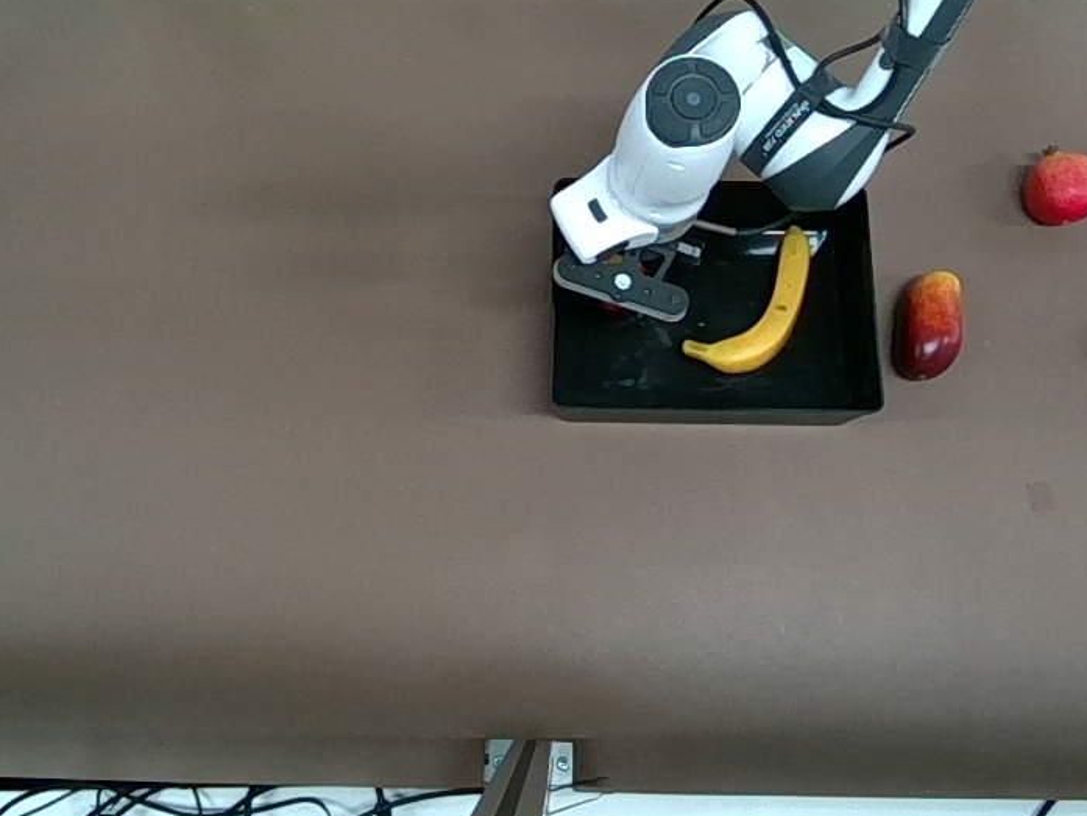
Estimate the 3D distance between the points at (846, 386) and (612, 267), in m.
0.343
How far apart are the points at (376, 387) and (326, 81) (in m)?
0.381
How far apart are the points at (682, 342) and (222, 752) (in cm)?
60.5
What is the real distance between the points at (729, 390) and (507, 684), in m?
0.373
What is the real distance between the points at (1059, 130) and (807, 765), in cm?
76.2
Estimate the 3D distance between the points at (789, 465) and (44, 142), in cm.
91.5
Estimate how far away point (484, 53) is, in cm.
121.7
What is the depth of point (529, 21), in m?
1.221
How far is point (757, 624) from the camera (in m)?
1.006
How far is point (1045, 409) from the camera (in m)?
1.079
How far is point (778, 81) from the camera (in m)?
0.777
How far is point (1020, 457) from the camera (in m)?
1.062
